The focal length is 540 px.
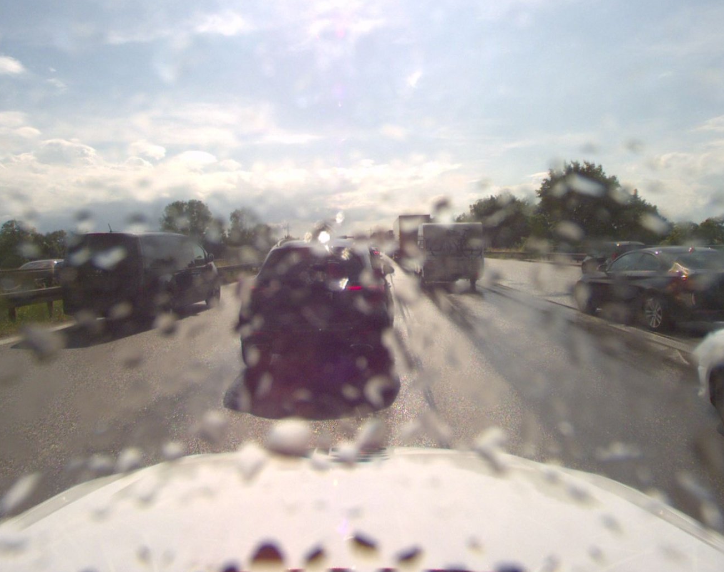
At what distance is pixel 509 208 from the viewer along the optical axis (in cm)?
7671

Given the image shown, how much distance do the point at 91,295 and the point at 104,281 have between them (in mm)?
417

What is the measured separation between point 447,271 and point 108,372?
14254mm

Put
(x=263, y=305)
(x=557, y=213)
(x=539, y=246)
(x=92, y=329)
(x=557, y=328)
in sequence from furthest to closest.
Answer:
(x=539, y=246)
(x=557, y=213)
(x=92, y=329)
(x=557, y=328)
(x=263, y=305)

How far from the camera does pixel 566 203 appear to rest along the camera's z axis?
4866 centimetres

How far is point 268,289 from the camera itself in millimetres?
6122

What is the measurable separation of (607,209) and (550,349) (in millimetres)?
43881

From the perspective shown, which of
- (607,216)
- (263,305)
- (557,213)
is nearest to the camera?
(263,305)

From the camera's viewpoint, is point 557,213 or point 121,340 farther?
point 557,213

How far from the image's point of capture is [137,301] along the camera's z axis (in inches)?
403

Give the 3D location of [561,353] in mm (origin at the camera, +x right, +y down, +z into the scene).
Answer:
(2720, 890, 7643)

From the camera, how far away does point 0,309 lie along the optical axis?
10.3 metres

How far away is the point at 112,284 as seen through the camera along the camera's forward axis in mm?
10039

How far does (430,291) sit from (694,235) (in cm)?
3295

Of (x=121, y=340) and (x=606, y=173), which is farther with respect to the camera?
(x=606, y=173)

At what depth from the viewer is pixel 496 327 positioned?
10069 mm

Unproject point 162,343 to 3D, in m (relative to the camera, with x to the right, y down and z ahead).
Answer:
(-3.24, 0.91, 8.66)

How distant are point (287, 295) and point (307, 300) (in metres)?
0.24

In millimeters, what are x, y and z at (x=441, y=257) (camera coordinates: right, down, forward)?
(2737, -1040, 18965)

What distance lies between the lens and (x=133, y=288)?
10.1 metres

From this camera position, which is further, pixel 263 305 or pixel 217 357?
pixel 217 357

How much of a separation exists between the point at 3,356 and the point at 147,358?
2.25m

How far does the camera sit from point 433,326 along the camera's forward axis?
1038 cm
